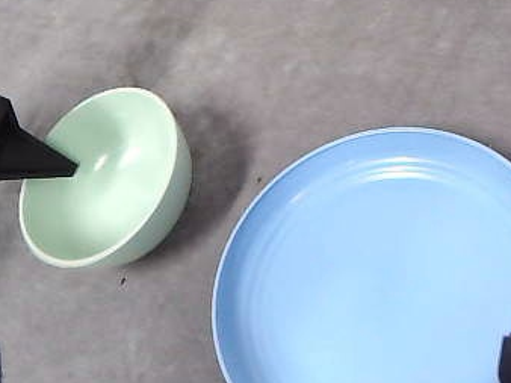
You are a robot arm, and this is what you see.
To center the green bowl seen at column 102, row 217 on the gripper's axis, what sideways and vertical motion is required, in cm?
The sideways and vertical offset from the gripper's axis to the green bowl seen at column 102, row 217 is 11.0 cm left and 12.9 cm down.
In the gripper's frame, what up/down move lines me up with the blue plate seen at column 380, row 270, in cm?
The gripper's vertical error to the blue plate seen at column 380, row 270, expressed in its own frame, is 11.5 cm down.
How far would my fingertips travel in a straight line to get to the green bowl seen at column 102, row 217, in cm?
About 40.2 cm from the green bowl seen at column 102, row 217.
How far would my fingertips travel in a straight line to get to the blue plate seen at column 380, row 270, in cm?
About 28.8 cm from the blue plate seen at column 380, row 270.
